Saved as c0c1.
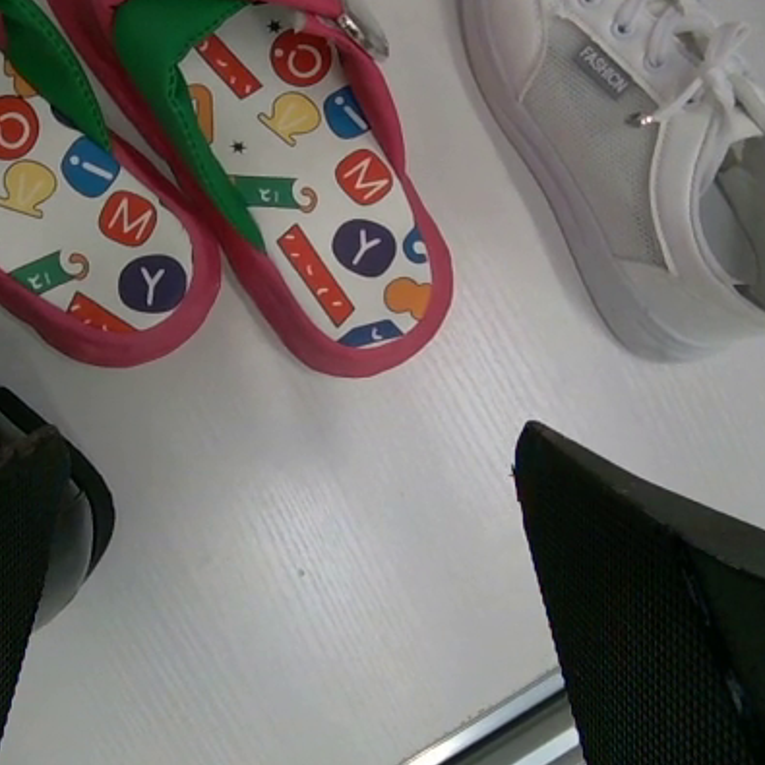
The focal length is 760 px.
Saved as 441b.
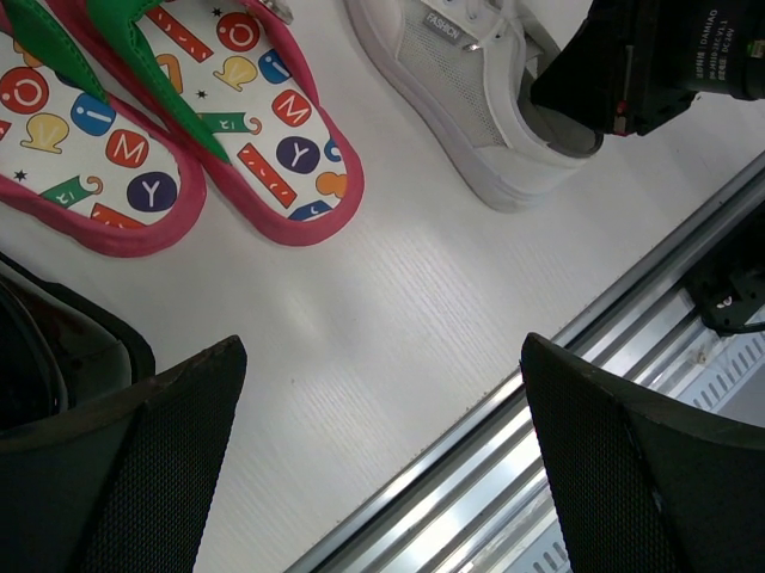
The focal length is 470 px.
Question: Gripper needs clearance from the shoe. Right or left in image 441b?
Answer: right

